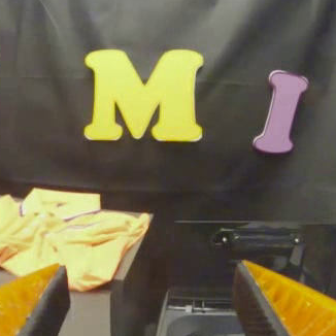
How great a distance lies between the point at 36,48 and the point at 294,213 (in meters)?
1.036

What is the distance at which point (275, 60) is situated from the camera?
3.106 ft

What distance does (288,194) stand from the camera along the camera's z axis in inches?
40.35

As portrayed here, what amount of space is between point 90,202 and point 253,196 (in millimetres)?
571

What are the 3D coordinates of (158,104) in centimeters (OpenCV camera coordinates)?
(-2.9, -21.6, 97.3)

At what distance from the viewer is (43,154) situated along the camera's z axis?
39.65 inches

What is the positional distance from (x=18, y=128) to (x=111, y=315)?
0.803 meters

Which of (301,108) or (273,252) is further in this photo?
(301,108)

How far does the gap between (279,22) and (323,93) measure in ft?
0.979

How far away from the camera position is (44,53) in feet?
3.085

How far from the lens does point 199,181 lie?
1.021 meters

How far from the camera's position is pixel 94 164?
3.323 feet

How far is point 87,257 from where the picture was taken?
0.438 metres

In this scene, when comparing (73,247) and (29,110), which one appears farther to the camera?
(29,110)

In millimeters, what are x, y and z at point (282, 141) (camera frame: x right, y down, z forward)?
(360, -89, 994)

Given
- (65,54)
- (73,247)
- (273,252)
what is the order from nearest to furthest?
1. (73,247)
2. (273,252)
3. (65,54)

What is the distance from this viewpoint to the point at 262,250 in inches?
25.92
